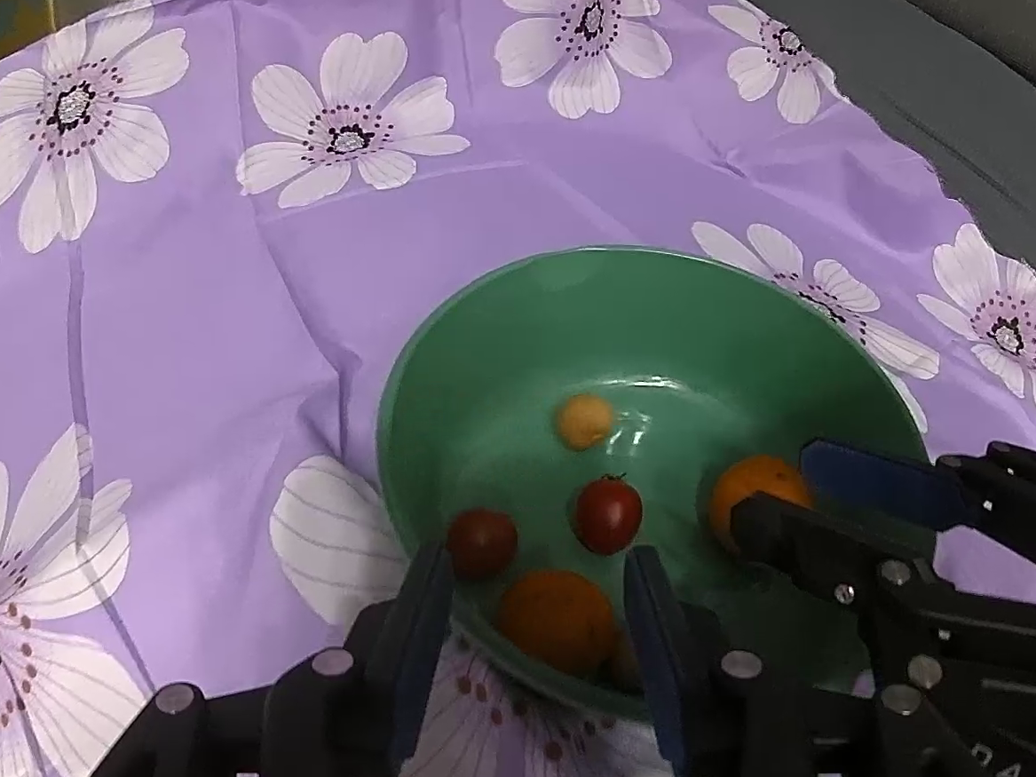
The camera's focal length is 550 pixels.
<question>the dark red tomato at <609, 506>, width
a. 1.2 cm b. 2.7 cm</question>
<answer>b</answer>
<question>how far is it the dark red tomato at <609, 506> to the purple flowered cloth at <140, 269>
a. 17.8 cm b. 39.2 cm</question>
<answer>b</answer>
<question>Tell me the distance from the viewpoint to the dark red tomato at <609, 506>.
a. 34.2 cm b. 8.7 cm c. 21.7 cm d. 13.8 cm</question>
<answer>c</answer>
